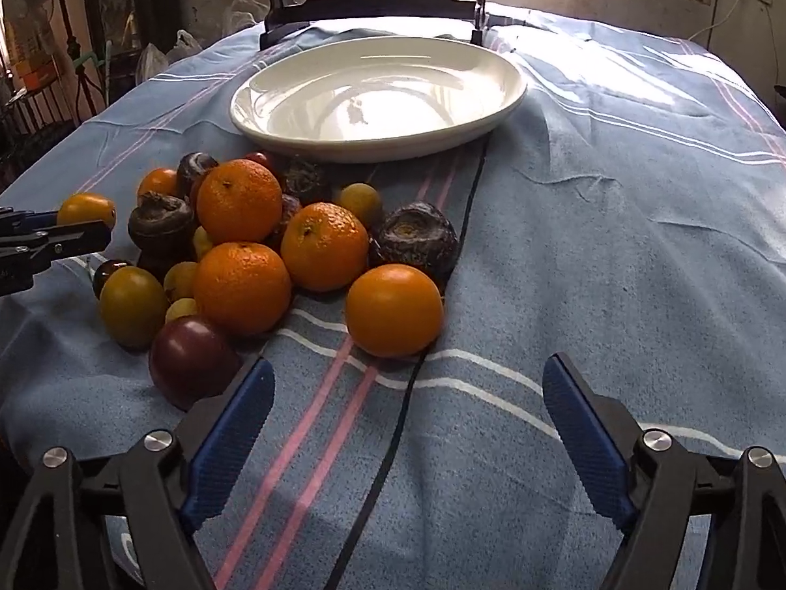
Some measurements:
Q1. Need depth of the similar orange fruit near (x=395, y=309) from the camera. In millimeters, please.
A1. 150 millimeters

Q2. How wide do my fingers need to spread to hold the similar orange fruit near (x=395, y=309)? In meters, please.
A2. 0.04 meters

